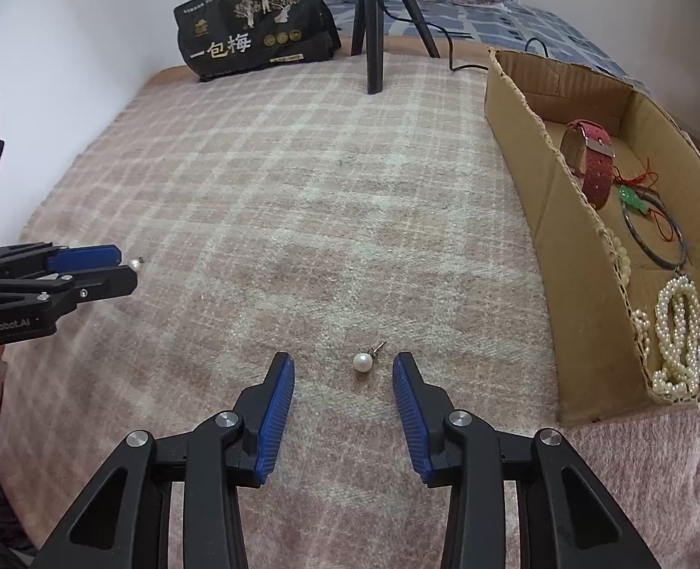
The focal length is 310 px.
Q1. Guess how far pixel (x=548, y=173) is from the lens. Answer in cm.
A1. I'd estimate 11.5 centimeters.

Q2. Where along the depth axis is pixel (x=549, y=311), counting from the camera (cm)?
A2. 12.8 centimeters, roughly.

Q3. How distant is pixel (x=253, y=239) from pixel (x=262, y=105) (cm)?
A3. About 18.9 centimeters apart.

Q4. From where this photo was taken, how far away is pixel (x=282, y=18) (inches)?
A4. It's roughly 11.1 inches from the lens.

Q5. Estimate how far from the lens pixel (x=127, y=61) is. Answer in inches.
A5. Maybe 14.1 inches.

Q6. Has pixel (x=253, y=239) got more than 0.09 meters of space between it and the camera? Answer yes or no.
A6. Yes

